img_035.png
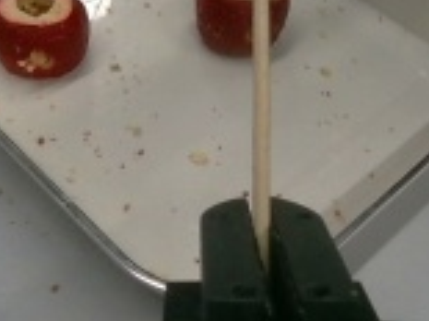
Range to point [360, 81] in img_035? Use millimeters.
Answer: 198 mm
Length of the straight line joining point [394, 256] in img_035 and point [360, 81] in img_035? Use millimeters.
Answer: 63 mm
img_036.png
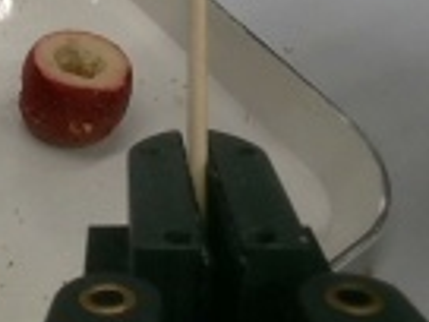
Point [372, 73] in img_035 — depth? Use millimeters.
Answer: 201 mm
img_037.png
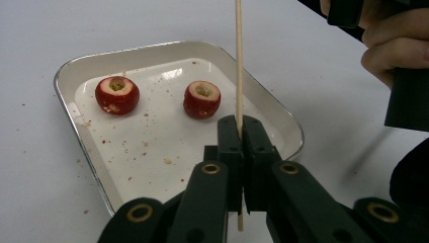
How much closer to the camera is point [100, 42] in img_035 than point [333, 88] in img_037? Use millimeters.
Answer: 78 mm
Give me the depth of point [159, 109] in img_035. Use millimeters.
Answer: 178 mm
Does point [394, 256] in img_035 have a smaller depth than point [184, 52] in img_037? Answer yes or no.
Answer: Yes
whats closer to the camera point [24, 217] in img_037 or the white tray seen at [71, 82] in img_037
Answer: Point [24, 217] in img_037
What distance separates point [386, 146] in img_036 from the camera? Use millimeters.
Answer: 228 mm
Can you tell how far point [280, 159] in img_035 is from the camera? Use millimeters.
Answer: 172 mm
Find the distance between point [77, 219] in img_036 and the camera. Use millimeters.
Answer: 165 mm
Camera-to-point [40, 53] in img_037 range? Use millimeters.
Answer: 185 mm
